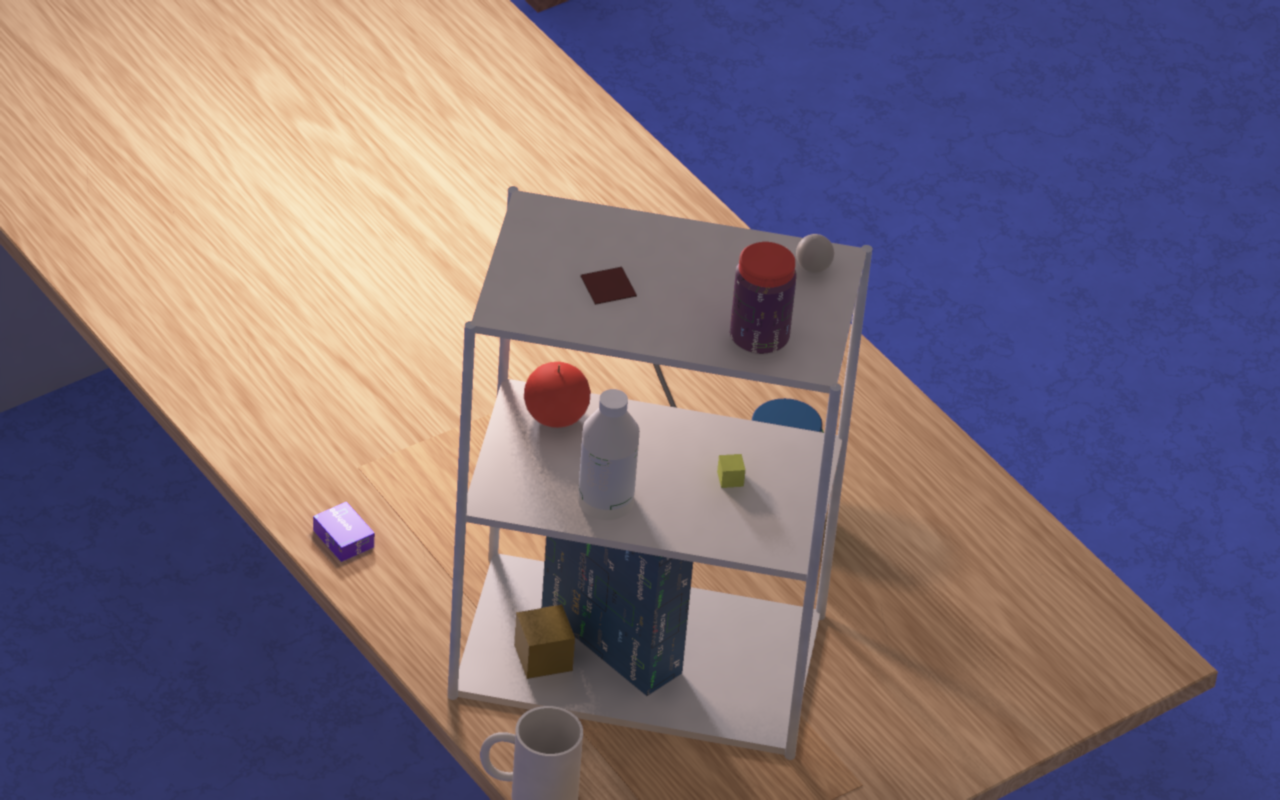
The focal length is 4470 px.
How far from the camera would you say the bottle at <609, 459> is? 4.69 meters
For this image, determine the depth of the point at <82, 531>. 6.14 meters
6.6 meters: is the cube at <731, 470> farther than that from the camera? No
Give me the depth of the mug at <541, 755>. 4.75 meters
Given 8 meters, is the point at <359, 391> nearer the camera than that? Yes
